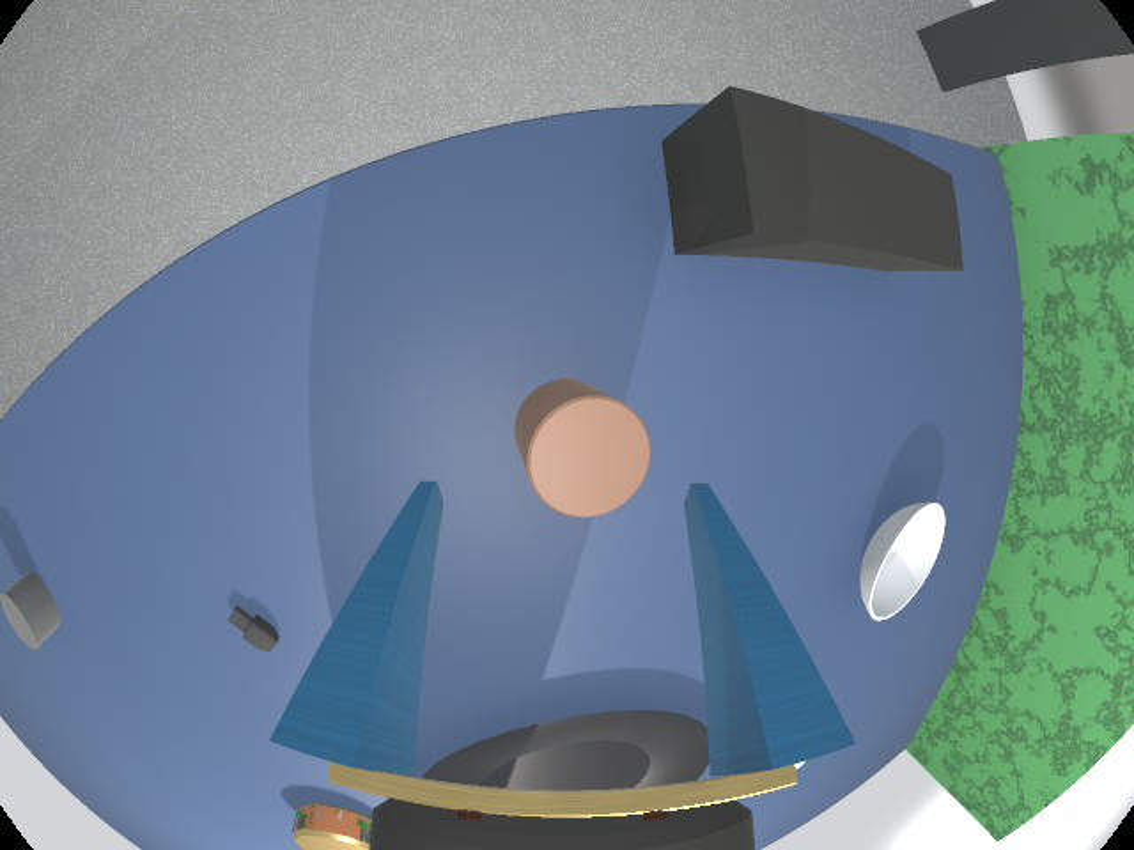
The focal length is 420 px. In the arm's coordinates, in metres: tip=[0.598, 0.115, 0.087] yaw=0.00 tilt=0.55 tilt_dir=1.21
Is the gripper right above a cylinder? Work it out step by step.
Cylinder: pixel (582, 448)
Going straight down, the gripper lands at: (559, 486)
Gap right in the image ≈ 0.008 m
Gap up in the image ≈ 0.013 m
Image right, in the arm's axes = (cos(yaw), sin(yaw)) = (cos(0.00), sin(0.00)) = (1.000, 0.000)
Image up, in the arm's axes = (-sin(yaw), cos(yaw)) = (0.000, 1.000)
Move = gap right × image right + gap up × image up = 0.008 × (1.000, 0.000) + 0.013 × (0.000, 1.000) = (0.008, 0.013) m
New position = tip + move = (0.598, 0.115) + (0.008, 0.013) = (0.606, 0.128) m
Distance to move = √(0.008² + 0.013²) = 0.015 m
Lined up (within 0.02 m)? 0.015 < 0.02, so yes
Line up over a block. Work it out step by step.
Block: pixel (805, 190)
Going straight down, the gripper lands at: (559, 486)
Gap right in the image ≈ 0.087 m
Gap up in the image ≈ 0.108 m
Image right, in the arm's axes = (cos(yaw), sin(yaw)) = (cos(0.00), sin(0.00)) = (1.000, 0.000)
Image up, in the arm's axes = (-sin(yaw), cos(yaw)) = (0.000, 1.000)
Move = gap right × image right + gap up × image up = 0.087 × (1.000, 0.000) + 0.108 × (0.000, 1.000) = (0.087, 0.108) m
New position = tip + move = (0.598, 0.115) + (0.087, 0.108) = (0.685, 0.223) m
Distance to move = √(0.087² + 0.108²) = 0.139 m
Lined up already (within 0.02 m)? 0.139 ≥ 0.02, so no
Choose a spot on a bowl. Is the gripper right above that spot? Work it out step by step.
Bowl: pixel (902, 560)
Going straight down, the gripper lands at: (559, 486)
Gap right in the image ≈ 0.299 m
Gap up in the image ≈ -0.118 m
Image right, in the arm's axes = (cos(yaw), sin(yaw)) = (cos(0.00), sin(0.00)) = (1.000, 0.000)
Image up, in the arm's axes = (-sin(yaw), cos(yaw)) = (0.000, 1.000)
Move = gap right × image right + gap up × image up = 0.299 × (1.000, 0.000) + (-0.118) × (0.000, 1.000) = (0.299, -0.118) m
New position = tip + move = (0.598, 0.115) + (0.299, -0.118) = (0.897, -0.003) m
Distance to move = √(0.299² + (-0.118)²) = 0.321 m
Lined up (within 0.02 m)? 0.321 ≥ 0.02, so no
